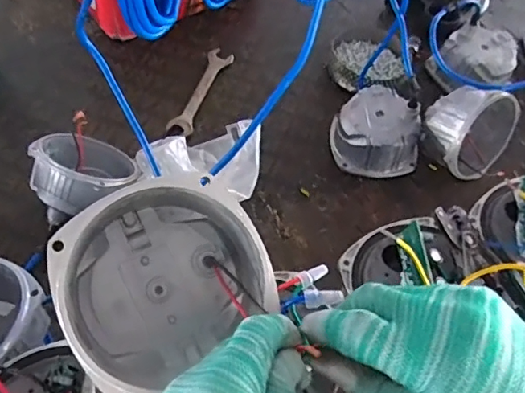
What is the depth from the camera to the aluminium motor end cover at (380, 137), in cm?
78.1
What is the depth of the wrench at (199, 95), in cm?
86.5
